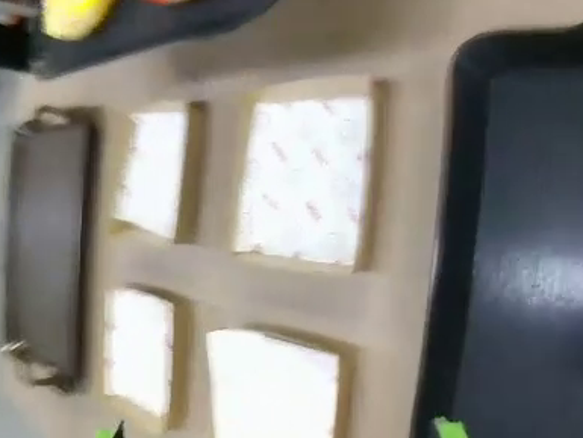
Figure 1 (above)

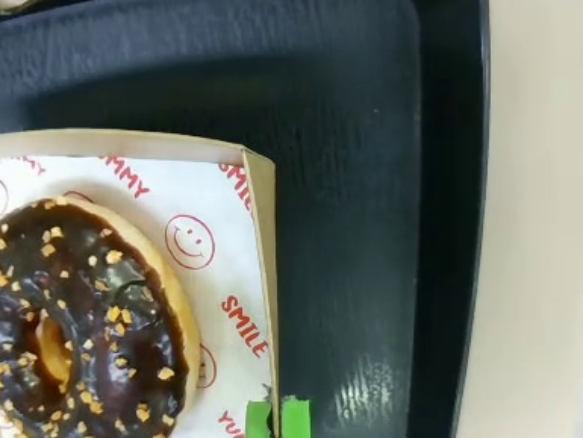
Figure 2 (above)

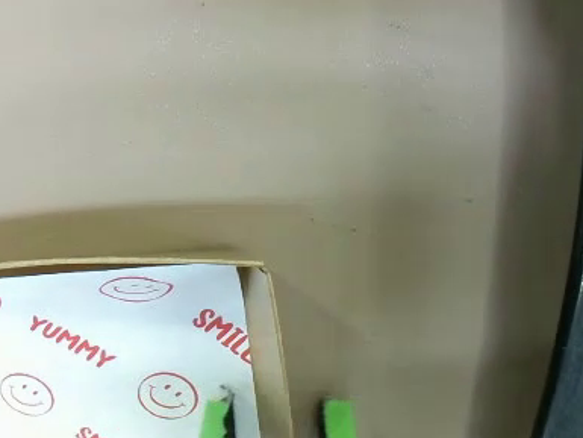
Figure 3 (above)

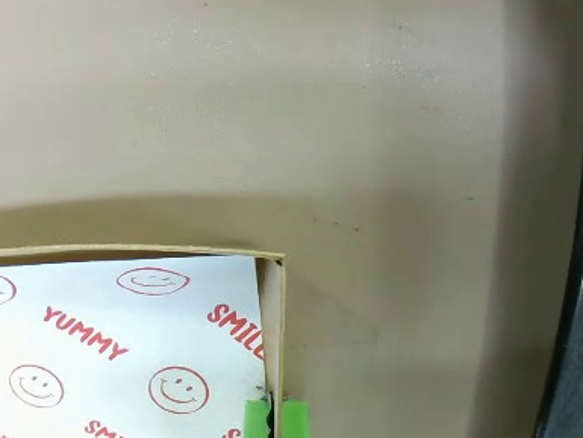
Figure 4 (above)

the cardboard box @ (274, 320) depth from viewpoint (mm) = 138
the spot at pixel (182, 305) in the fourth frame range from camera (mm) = 140
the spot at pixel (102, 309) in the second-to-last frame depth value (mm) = 135
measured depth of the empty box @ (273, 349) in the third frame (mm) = 137
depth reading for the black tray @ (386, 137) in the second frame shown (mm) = 208
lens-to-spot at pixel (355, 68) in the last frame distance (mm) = 124
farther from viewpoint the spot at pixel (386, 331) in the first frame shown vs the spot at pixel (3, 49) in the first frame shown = spot at pixel (3, 49) in the first frame shown
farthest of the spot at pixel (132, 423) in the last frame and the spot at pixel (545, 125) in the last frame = spot at pixel (132, 423) in the last frame
